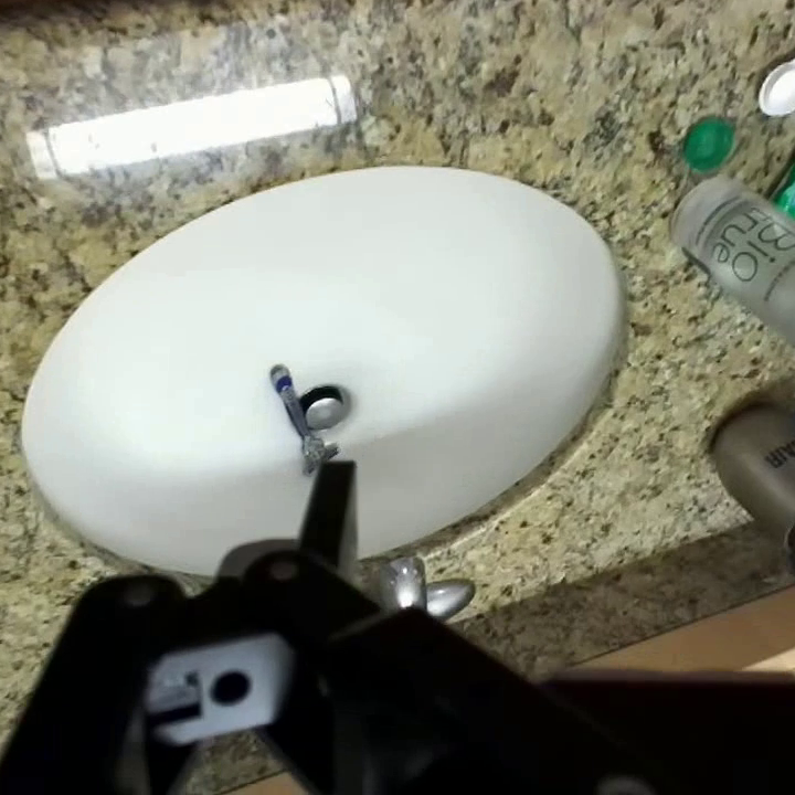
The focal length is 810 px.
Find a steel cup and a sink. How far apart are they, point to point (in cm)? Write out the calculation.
Steel cup: pixel (775, 465), depth ≈ 65.7 cm
Sink: pixel (390, 286), depth ≈ 51.6 cm
Offset across the image ≈ 33.0 cm
Depth offset = 65.7 − 51.6 = 14.1 cm
Distance = √(offset across the image² + depth offset²) = √(33.0² + 14.1²) = 35.9 cm
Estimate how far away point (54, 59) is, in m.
0.37
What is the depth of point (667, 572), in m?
0.81
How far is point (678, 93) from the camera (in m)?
0.49
